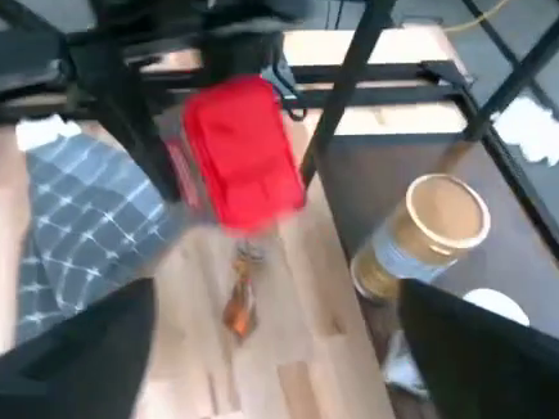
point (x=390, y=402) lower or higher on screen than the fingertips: Lower
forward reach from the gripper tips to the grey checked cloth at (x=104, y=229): 298 mm
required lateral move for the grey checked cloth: Left
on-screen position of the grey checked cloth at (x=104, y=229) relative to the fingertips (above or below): Above
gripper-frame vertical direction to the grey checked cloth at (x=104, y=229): Down
